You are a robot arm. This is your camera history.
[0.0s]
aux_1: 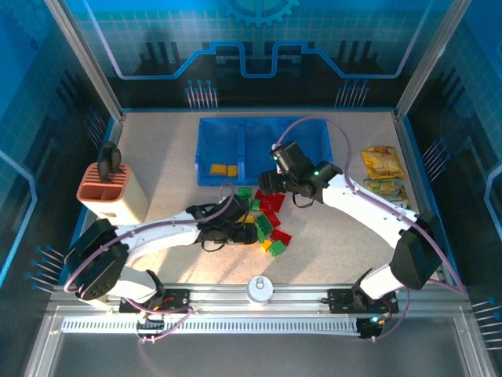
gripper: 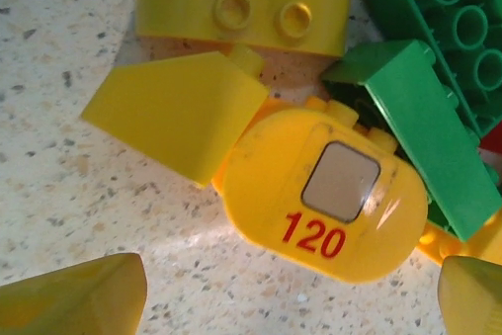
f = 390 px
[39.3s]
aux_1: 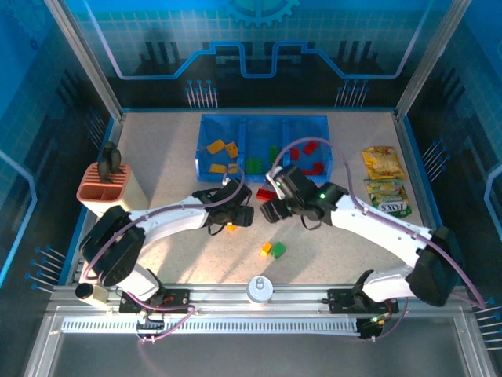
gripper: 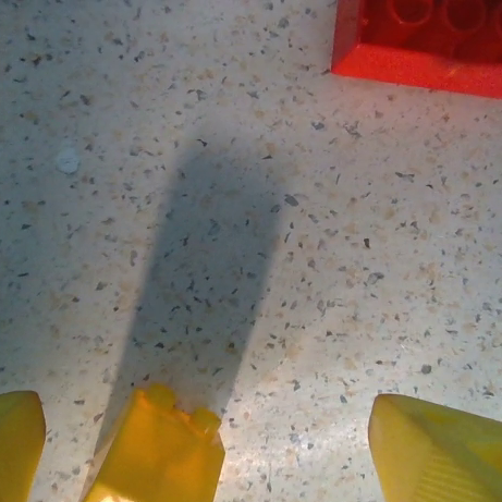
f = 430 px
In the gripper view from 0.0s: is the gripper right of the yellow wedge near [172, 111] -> Yes.
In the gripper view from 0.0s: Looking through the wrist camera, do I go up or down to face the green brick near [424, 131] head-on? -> Up.
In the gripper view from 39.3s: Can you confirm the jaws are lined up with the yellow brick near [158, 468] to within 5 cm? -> Yes.
